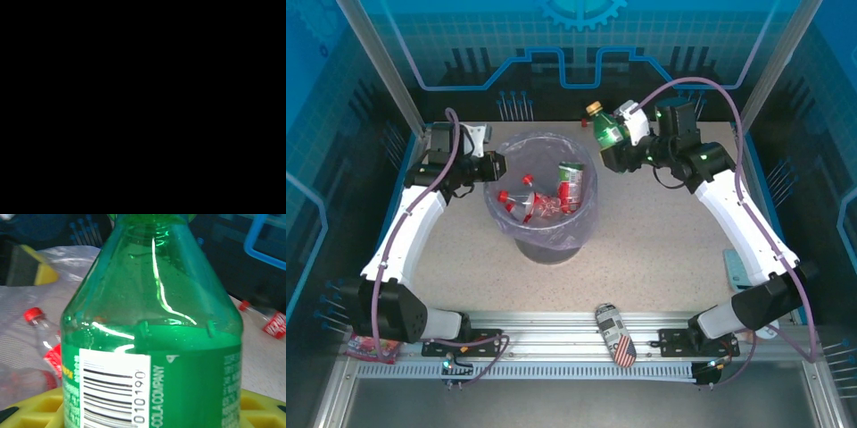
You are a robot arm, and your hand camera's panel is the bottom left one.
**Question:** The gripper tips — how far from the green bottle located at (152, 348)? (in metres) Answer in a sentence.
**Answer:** The green bottle located at (152, 348) is located 0.056 metres from the end effector's fingertips.

